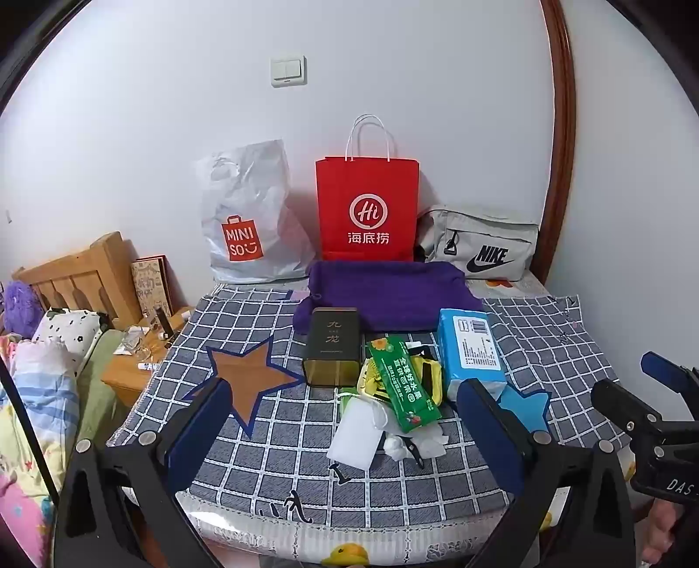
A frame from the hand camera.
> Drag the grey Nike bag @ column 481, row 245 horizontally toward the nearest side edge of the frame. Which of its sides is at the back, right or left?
left
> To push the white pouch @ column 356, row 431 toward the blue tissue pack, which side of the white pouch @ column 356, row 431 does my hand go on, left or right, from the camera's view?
left
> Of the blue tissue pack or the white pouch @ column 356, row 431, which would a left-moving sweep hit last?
the white pouch
